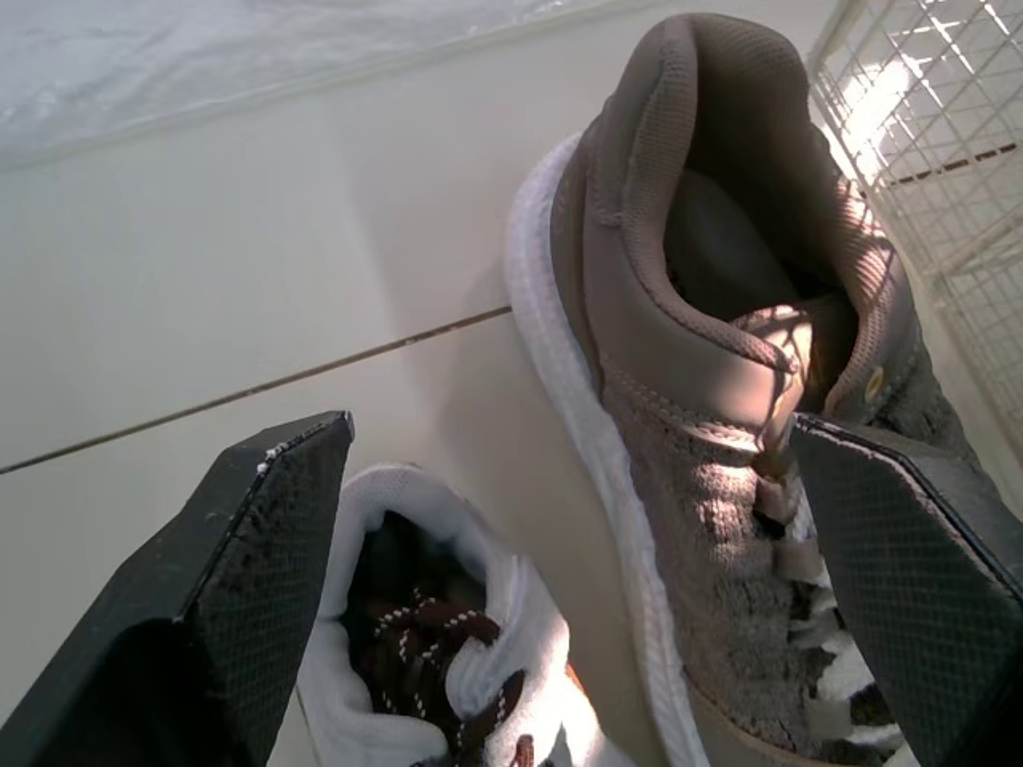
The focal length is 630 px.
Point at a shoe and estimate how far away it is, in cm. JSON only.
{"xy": [708, 286], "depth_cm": 16.0}
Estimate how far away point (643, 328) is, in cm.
14.6
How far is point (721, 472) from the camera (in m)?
0.14
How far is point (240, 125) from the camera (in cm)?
25.6
